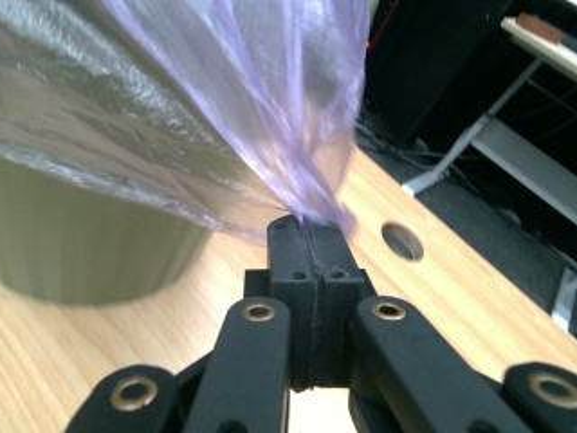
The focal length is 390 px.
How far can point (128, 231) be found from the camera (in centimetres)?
17.9

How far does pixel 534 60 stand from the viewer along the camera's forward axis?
155.9 centimetres

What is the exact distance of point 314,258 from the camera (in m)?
0.09

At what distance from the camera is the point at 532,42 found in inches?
48.15

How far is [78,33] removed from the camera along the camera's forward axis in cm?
8.0

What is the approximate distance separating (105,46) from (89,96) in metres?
0.01

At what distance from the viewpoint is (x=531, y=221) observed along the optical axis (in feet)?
6.43

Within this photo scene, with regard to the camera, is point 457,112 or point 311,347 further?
point 457,112

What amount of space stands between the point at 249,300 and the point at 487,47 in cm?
178.6

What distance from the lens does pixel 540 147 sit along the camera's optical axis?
1.76m

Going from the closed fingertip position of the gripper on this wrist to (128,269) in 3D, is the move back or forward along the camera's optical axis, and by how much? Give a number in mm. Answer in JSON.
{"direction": "forward", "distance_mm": 94}

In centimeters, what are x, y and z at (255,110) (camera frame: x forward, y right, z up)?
(9.1, -0.8, 2.5)

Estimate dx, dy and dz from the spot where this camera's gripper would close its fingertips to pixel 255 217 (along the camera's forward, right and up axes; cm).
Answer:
(1.0, -1.3, 0.6)

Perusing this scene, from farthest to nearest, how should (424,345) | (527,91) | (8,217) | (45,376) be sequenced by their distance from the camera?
(527,91), (45,376), (8,217), (424,345)

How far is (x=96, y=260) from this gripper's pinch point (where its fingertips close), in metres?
0.13

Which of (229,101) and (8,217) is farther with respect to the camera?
(8,217)

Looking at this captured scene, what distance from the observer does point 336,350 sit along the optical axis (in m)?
0.08

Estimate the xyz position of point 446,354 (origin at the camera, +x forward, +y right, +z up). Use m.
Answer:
(0.059, 0.023, -0.020)

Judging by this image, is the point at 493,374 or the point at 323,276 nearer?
the point at 323,276

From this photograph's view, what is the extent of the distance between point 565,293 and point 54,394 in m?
1.96

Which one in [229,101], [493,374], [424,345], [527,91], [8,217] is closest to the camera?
[424,345]

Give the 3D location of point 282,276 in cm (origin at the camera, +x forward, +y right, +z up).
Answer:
(7.9, -0.1, -1.2)

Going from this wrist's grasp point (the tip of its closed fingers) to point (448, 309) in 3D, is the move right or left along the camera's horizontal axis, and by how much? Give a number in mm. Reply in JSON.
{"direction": "right", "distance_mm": 141}

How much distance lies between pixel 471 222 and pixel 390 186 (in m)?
1.54

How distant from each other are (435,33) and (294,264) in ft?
6.03

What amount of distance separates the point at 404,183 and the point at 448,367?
1.85m

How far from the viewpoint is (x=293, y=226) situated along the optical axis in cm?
10.6
